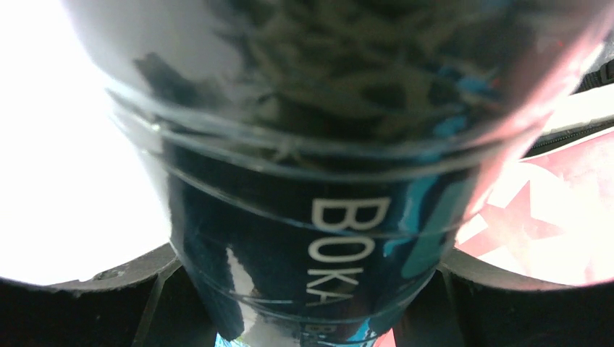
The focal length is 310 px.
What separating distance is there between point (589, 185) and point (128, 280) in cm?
29.0

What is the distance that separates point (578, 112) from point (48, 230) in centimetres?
67.5

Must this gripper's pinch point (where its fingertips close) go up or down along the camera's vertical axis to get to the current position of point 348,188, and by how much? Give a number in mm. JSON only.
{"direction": "up", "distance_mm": 16}

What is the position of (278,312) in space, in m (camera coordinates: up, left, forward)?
(-0.030, 0.007, 0.068)

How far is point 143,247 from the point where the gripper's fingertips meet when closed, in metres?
0.525

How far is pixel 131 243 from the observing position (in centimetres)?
55.2

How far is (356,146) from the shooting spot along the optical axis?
43 mm

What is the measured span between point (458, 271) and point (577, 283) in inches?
8.72

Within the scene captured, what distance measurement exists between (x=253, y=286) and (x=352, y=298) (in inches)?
0.81

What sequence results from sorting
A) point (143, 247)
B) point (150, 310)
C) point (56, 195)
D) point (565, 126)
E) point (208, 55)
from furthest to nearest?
point (143, 247), point (56, 195), point (565, 126), point (150, 310), point (208, 55)

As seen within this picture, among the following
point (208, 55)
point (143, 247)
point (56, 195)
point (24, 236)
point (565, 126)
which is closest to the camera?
point (208, 55)

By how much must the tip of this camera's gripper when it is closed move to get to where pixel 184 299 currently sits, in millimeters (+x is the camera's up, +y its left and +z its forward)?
(-14, 31, -68)

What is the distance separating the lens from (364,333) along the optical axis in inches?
3.08

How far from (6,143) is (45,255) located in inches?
6.90

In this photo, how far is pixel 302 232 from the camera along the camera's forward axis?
0.051 metres

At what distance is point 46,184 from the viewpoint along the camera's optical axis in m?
0.484

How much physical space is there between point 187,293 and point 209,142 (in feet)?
0.183

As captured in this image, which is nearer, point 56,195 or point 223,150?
point 223,150

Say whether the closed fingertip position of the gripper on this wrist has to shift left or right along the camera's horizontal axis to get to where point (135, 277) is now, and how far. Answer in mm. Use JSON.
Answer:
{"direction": "left", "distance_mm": 37}

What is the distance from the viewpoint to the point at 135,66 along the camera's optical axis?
0.132ft

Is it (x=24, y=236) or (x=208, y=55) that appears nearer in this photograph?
(x=208, y=55)

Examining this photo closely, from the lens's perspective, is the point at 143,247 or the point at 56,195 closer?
the point at 56,195

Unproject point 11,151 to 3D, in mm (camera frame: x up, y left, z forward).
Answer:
(34, 442, 456)

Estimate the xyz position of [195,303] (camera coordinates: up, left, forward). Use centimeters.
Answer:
(-3.7, 3.3, 8.8)

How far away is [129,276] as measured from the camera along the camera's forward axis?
0.071 meters

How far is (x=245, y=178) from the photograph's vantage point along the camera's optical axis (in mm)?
47

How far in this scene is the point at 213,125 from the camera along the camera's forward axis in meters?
0.042
